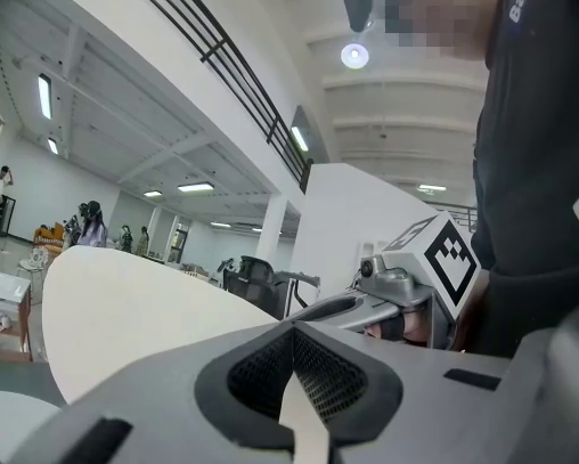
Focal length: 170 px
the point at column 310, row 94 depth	3654 millimetres
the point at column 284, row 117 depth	3269 millimetres
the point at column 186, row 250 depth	5878 millimetres
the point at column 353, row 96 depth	3961 millimetres
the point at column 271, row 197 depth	3125 millimetres
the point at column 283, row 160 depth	3284 millimetres
